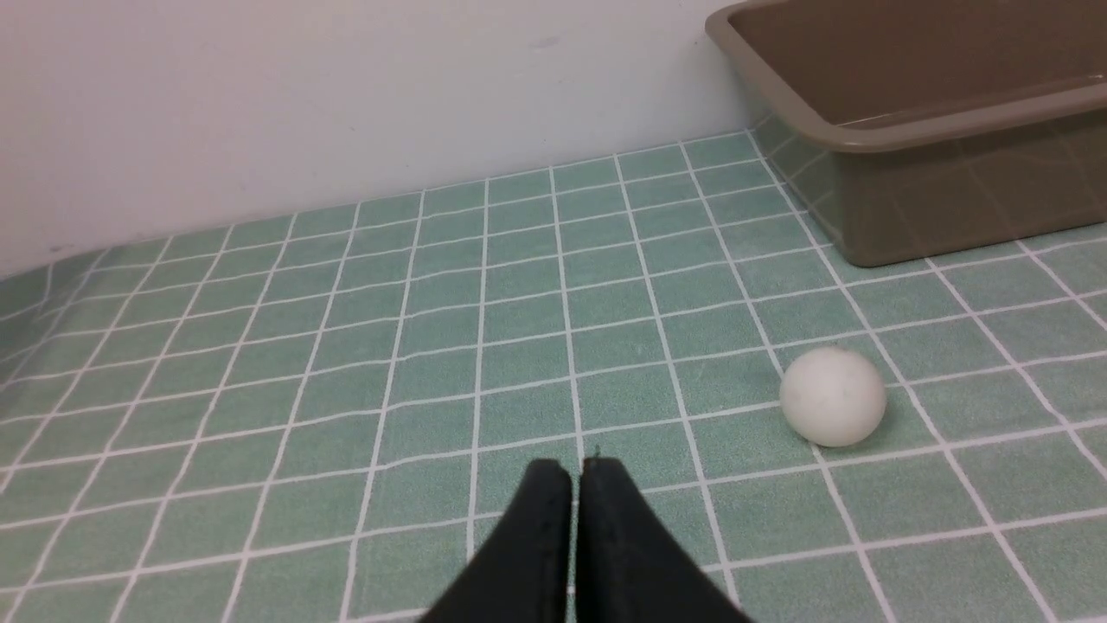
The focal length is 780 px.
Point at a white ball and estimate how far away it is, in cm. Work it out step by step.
Position in the image: (832, 383)
Edges: (833, 346), (833, 446)
Span in the image = 446 - 346 = 100 px
Real span: about 4.0 cm
Depth = focal length * real span / span in the image = 780 * 4.0 / 100 = 31.2 cm
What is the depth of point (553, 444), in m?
0.341
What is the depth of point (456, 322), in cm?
42.6
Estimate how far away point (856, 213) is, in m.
0.380
